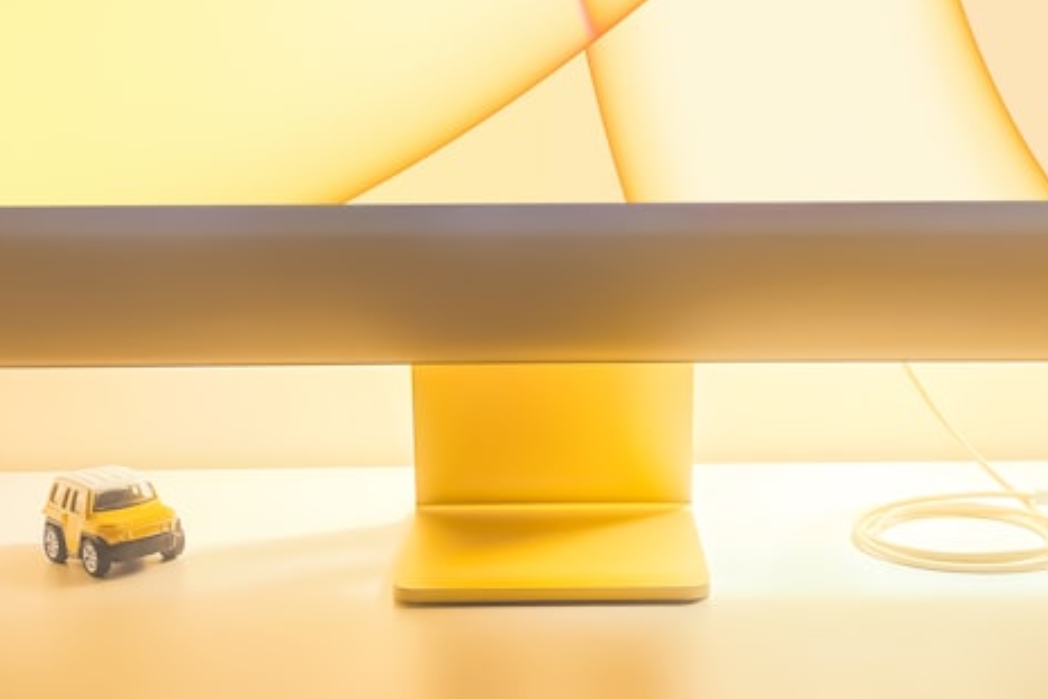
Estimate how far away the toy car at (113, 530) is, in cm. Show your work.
Opposite edges: (41, 531), (185, 531)
Actual size ≈ 7.5 cm
Size in pixels = 185 − 41 = 144 px
Focal length ≈ 1610 px
Depth = focal length × actual size ÷ size in pixels = 1610 × 7.5 ÷ 144 = 83.9 cm
